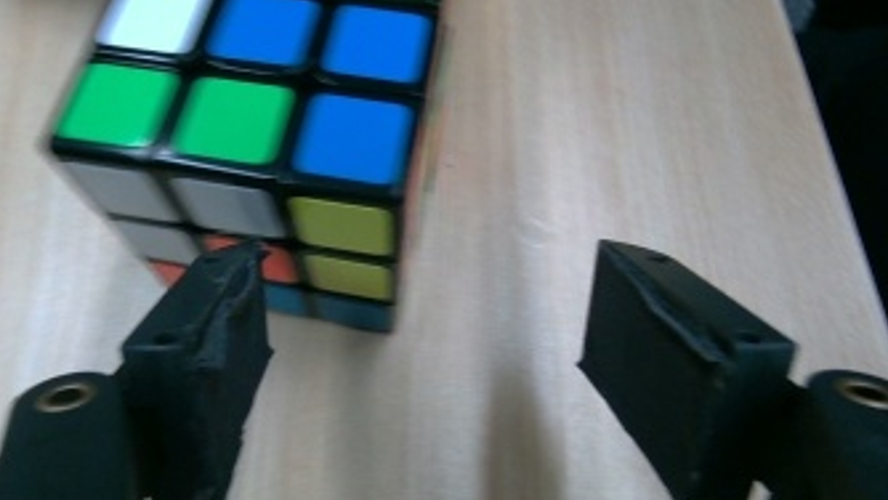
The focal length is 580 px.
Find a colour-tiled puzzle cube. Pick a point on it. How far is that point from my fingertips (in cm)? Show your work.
Where the fingertips would meet: at (439, 308), depth ≈ 11.2 cm
Colour-tiled puzzle cube: at (237, 134), depth ≈ 8.4 cm
Forward = object depth − fingertip depth = 8.4 − 11.2 = -2.8 cm
Right of the fingertips ≈ -3.2 cm
Down from the fingertips ≈ -2.6 cm
Total distance = √(forward² + right² + down²) = √((-2.8)² + (-3.2)² + (-2.6)²) = 5.0 cm
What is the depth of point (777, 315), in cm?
13.3
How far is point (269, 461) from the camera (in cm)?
12.3
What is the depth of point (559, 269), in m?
0.139
